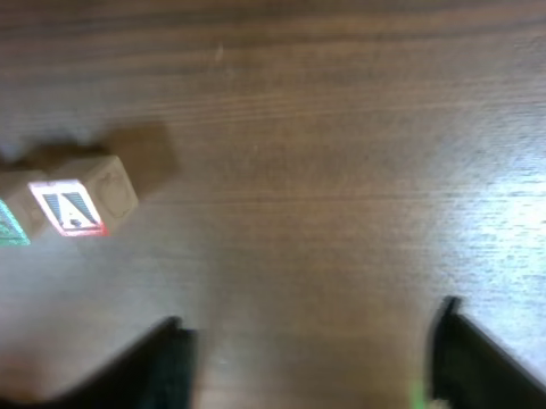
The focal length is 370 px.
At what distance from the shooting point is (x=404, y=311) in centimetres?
21.9

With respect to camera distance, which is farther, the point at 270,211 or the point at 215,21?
the point at 270,211

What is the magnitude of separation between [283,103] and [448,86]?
0.224ft

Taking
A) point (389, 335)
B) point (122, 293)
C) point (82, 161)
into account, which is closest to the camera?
point (82, 161)

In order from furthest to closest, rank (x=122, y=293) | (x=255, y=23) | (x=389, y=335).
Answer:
1. (x=122, y=293)
2. (x=389, y=335)
3. (x=255, y=23)

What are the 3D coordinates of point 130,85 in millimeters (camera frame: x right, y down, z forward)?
(-65, -55, 172)

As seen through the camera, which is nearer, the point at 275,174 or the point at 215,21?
the point at 215,21

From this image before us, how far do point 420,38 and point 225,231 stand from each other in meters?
0.136

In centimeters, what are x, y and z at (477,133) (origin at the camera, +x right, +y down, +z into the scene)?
(8.7, -3.0, 15.1)

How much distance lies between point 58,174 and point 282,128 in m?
0.116

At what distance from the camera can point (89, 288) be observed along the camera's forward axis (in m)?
0.266

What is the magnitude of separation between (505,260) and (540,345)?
125 mm

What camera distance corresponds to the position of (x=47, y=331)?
310 millimetres

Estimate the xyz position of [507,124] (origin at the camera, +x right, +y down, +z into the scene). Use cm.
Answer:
(9.7, -3.3, 14.7)

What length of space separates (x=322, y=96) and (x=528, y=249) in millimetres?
129

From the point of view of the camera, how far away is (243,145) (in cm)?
17.8

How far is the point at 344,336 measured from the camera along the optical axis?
0.242m

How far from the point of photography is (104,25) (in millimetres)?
159

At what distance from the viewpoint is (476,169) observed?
0.160 meters

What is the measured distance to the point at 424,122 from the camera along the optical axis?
0.153m

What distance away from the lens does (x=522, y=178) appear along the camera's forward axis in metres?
0.158

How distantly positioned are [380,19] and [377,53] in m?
0.012

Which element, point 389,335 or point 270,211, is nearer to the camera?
point 270,211
